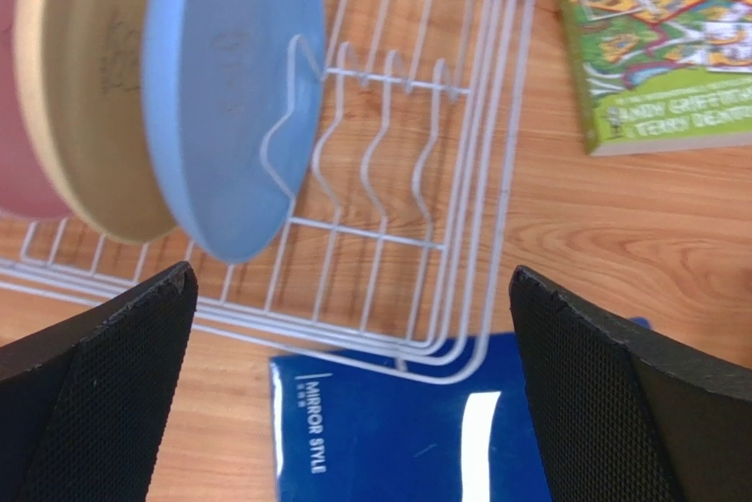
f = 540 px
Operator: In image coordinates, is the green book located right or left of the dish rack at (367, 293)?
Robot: Right
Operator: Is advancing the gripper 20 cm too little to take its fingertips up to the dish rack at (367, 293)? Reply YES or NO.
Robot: NO
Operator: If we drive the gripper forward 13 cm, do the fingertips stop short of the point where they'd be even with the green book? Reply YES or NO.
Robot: YES
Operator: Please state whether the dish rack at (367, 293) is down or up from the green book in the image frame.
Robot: Down
